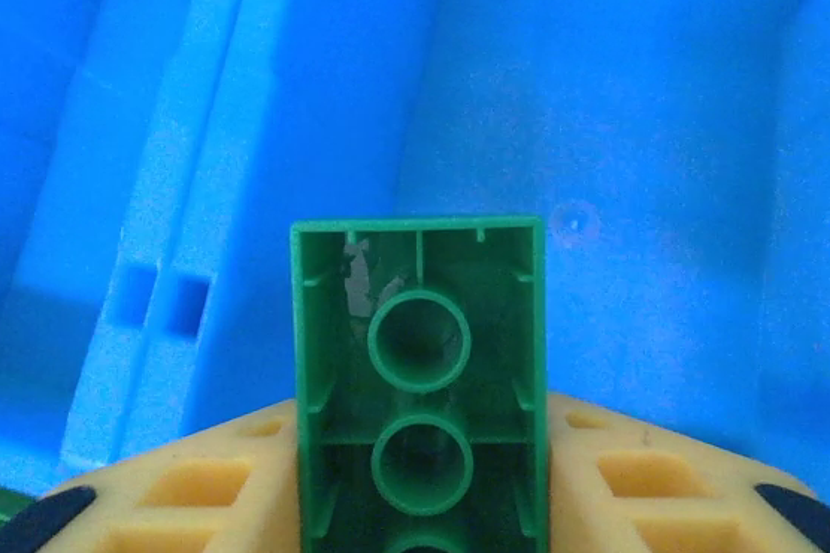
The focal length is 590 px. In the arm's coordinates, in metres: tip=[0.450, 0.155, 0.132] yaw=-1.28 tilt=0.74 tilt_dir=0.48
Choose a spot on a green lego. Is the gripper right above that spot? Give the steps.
Green lego: pixel (420, 353)
Spot straight below the gripper: (425, 424)
Error right in the image ≈ 0.002 m
Error up in the image ≈ 0.011 m
Image right, in the arm's axes = (cos(yaw), sin(yaw)) = (cos(-1.28), sin(-1.28)) = (0.287, -0.958)
Image up, in the arm's axes = (-sin(yaw), cos(yaw)) = (0.958, 0.287)
Move = error right * image right + error up * image up = 0.002 * (0.287, -0.958) + 0.011 * (0.958, 0.287) = (0.011, 0.001) m
Target = tip + move = (0.450, 0.155) + (0.011, 0.001) = (0.461, 0.156) m
Length of the move = sqrt(0.011^2 + 0.001^2) = 0.011 m
Lined up (within 0.02 m)? 0.011 < 0.02, so yes
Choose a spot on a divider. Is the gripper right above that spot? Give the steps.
Divider: pixel (223, 189)
Spot straight below the gripper: (425, 424)
Error right in the image ≈ -0.036 m
Error up in the image ≈ 0.041 m
Image right, in the arm's axes = (cos(yaw), sin(yaw)) = (cos(-1.28), sin(-1.28)) = (0.287, -0.958)
Image up, in the arm's axes = (-sin(yaw), cos(yaw)) = (0.958, 0.287)
Move = error right * image right + error up * image up = -0.036 * (0.287, -0.958) + 0.041 * (0.958, 0.287) = (0.029, 0.046) m
Target = tip + move = (0.450, 0.155) + (0.029, 0.046) = (0.479, 0.201) m
Length of the move = sqrt(0.029^2 + 0.046^2) = 0.054 m
Lined up (within 0.02 m)? 0.054 >= 0.02, so no
